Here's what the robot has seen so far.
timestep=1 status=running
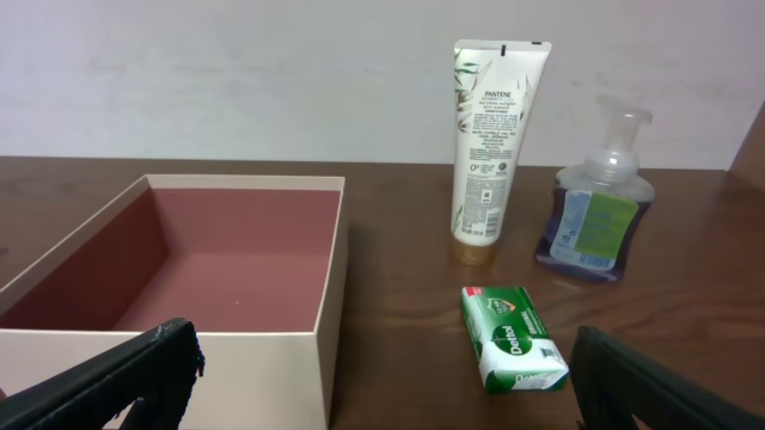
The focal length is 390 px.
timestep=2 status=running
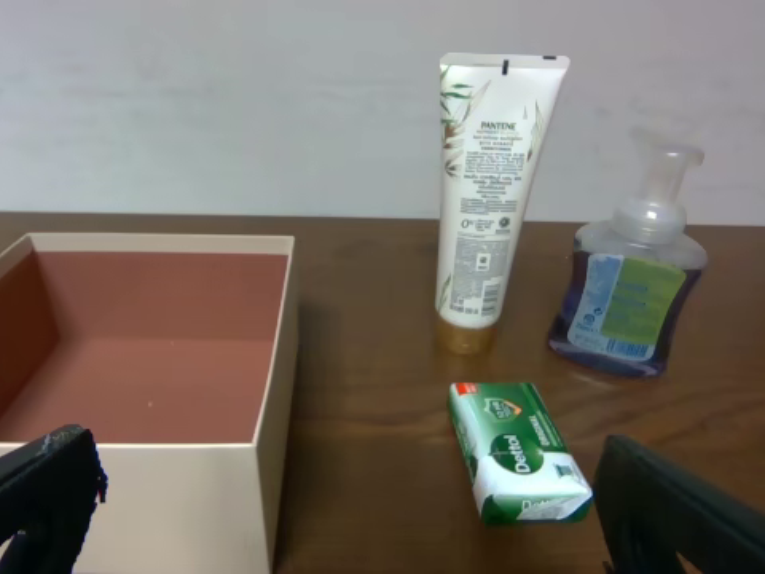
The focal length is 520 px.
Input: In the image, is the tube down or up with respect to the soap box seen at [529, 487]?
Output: up
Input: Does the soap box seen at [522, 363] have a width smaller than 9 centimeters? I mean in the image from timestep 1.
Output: yes
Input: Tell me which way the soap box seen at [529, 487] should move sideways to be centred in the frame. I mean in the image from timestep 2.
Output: left
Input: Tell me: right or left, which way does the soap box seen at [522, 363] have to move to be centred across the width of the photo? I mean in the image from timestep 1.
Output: left
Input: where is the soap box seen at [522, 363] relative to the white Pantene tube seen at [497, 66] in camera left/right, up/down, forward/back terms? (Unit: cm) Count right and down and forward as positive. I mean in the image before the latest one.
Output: 0.0, 22.2, -5.2
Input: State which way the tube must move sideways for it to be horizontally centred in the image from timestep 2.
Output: left
